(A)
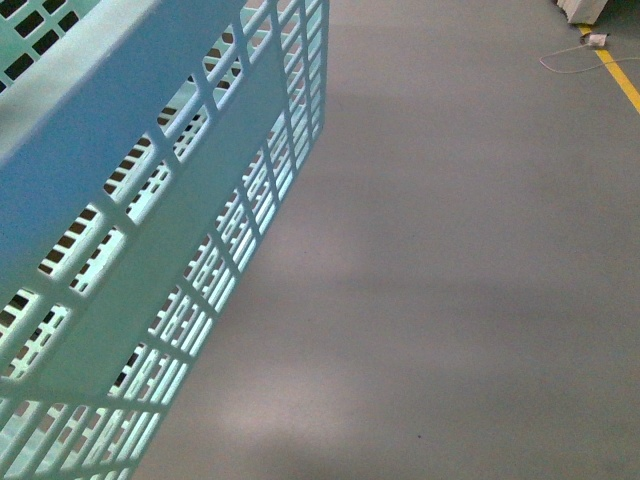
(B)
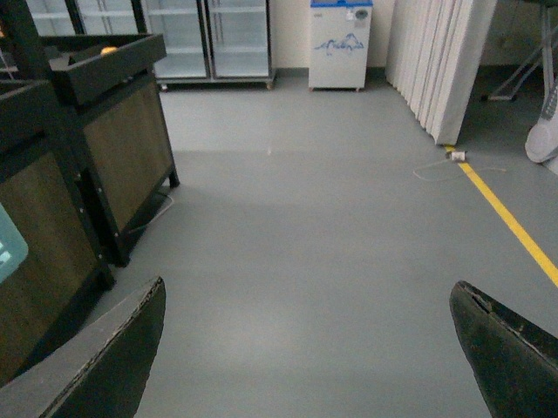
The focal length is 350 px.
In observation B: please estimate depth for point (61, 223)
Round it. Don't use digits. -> ninety-nine centimetres
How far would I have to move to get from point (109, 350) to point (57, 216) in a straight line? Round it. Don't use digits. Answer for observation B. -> one hundred seven centimetres
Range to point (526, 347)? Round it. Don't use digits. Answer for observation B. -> seven centimetres
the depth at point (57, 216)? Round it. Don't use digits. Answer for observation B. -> ninety-seven centimetres
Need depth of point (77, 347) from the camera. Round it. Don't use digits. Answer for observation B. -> seven centimetres
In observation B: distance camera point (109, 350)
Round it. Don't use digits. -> seven centimetres
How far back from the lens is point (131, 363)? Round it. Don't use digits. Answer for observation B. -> eight centimetres
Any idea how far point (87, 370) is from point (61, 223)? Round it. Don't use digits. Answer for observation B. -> one hundred nine centimetres
